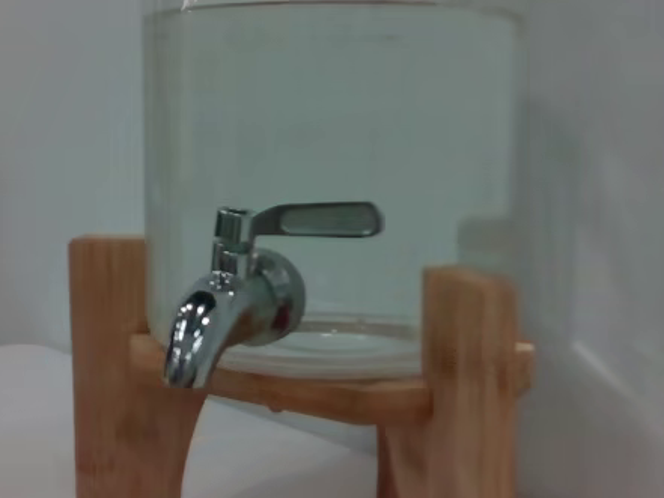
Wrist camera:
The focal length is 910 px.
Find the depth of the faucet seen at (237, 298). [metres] From where the picture was taken, the faucet seen at (237, 298) is about 0.289 m away.
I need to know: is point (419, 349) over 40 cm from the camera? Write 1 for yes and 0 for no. 0
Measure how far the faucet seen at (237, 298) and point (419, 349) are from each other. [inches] The estimated distance from point (419, 349) to the faucet seen at (237, 298) is 2.9 in.
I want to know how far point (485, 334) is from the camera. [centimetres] Point (485, 334) is at a depth of 29.1 cm.
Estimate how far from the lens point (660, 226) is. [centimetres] Looking through the camera, point (660, 226) is about 41.9 cm away.
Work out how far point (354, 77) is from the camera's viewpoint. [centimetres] From the lens, point (354, 77) is about 30.4 cm away.
